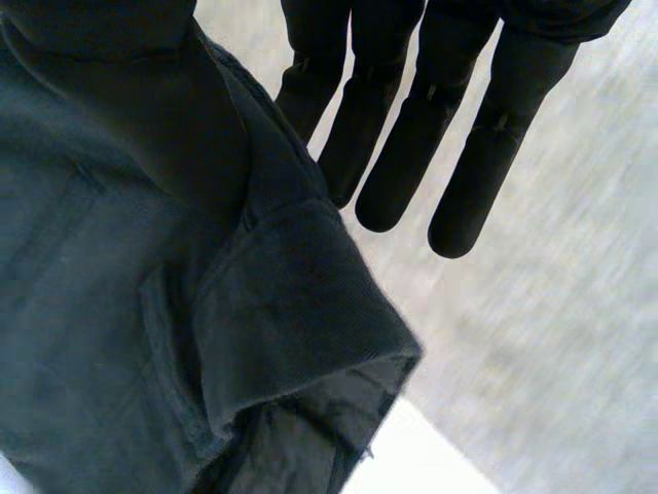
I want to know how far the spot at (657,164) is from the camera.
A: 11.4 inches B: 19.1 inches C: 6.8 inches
B
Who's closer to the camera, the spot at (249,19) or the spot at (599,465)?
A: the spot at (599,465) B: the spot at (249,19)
A
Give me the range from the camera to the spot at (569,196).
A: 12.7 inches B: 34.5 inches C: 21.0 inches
C
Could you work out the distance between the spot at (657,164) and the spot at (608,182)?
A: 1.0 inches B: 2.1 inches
B
